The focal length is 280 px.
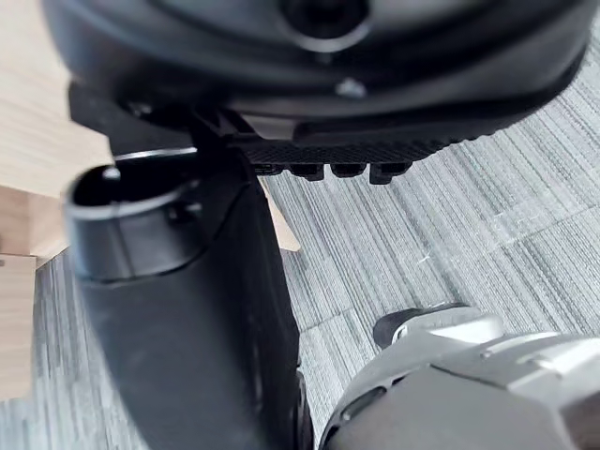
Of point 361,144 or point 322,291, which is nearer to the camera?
point 361,144

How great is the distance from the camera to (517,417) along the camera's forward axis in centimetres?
6.1

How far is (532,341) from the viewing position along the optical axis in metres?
0.089

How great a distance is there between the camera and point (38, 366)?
3.364 ft

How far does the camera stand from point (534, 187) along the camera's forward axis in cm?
54.3

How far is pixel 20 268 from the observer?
957 millimetres

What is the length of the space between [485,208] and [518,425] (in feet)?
1.989

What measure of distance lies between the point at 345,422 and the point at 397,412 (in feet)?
0.069

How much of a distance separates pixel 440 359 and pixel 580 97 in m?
0.712

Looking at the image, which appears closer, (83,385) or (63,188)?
(63,188)

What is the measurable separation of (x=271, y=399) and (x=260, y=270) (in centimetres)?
2.8

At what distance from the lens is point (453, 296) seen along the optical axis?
56.4cm

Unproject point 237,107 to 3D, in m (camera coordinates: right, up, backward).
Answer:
(-0.013, 0.023, -0.054)

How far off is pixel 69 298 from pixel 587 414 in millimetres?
1334

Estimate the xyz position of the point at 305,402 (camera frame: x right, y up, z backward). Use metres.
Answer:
(0.000, -0.053, -0.087)

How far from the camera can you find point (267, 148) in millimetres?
74

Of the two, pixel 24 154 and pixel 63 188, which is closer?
pixel 24 154

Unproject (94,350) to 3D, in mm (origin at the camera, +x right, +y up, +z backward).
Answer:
(-689, -394, -921)

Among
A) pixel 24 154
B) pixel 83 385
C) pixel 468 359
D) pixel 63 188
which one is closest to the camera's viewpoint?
pixel 468 359

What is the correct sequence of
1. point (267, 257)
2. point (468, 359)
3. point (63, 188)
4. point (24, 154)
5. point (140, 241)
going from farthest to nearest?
point (63, 188), point (24, 154), point (468, 359), point (267, 257), point (140, 241)

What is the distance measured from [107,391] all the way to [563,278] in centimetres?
120.8

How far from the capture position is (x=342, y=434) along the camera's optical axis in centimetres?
9.6

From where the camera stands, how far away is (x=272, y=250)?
70 mm
